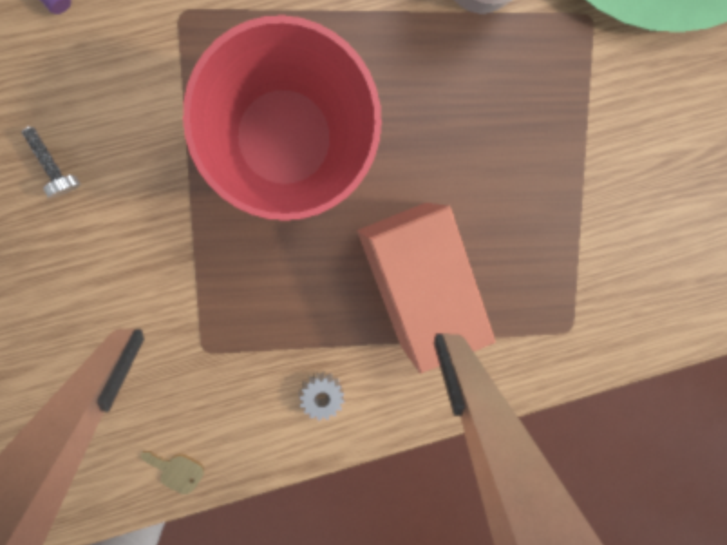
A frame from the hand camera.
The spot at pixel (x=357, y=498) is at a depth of 139.9 cm.
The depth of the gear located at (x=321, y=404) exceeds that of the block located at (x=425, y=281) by 4.5 cm.
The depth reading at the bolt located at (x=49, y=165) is 24.4 cm.
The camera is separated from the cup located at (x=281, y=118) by 26.9 cm.
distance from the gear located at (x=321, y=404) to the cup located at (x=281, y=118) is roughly 19.1 cm
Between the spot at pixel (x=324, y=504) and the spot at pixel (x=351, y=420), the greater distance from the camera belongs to the spot at pixel (x=324, y=504).
